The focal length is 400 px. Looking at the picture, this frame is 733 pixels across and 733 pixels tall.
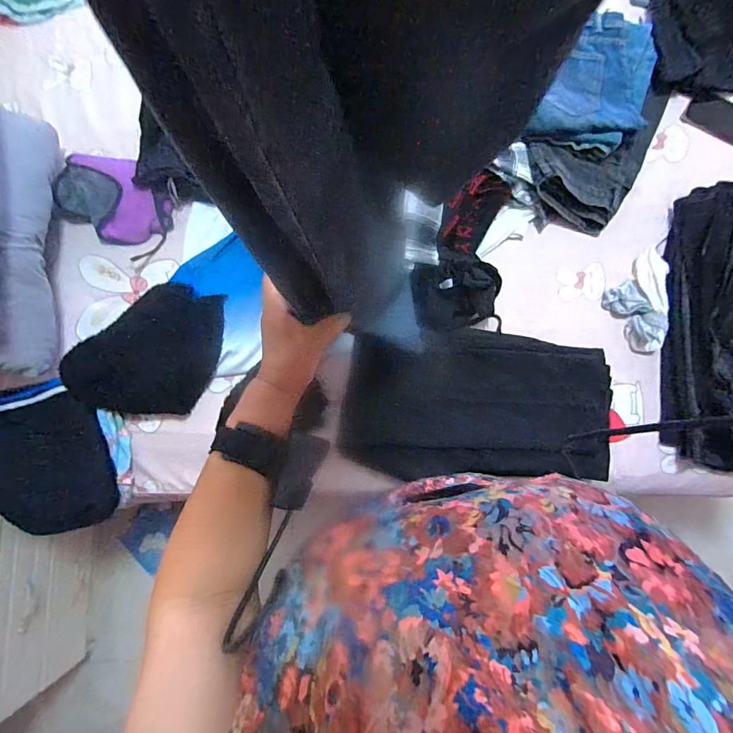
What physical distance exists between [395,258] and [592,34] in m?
0.637

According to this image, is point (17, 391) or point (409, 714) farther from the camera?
point (17, 391)

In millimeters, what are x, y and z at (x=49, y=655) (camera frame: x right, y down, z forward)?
(-807, 737, 1016)

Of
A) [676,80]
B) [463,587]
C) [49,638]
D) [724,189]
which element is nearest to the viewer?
[463,587]

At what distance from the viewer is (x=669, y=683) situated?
15.3 cm

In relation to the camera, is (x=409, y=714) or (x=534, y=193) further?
(x=534, y=193)

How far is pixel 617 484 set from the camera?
2.465 feet

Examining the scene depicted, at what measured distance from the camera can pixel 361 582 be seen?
22.7 centimetres

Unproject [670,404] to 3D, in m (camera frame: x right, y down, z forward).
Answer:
(0.569, 0.072, 0.746)

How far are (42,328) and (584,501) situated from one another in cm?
89.2

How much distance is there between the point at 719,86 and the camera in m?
0.844

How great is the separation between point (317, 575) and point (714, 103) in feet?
3.916

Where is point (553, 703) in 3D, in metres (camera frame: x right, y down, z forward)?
(0.078, 0.141, 0.166)

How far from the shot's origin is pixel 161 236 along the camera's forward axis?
2.712 feet

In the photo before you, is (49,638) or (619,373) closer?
(619,373)

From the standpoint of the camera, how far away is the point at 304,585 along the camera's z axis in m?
0.260

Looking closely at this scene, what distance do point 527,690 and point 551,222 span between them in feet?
2.718

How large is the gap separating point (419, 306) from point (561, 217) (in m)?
0.365

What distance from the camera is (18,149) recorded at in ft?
2.366

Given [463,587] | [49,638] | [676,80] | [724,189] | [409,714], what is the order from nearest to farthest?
[409,714], [463,587], [724,189], [676,80], [49,638]

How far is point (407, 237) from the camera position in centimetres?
65.5

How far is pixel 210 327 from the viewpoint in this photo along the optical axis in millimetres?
778

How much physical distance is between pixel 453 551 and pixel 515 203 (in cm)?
74.1
